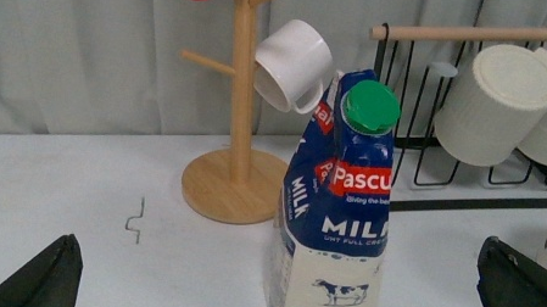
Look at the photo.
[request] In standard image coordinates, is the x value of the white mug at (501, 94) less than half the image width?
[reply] no
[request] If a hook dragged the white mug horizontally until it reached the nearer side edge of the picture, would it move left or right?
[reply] right
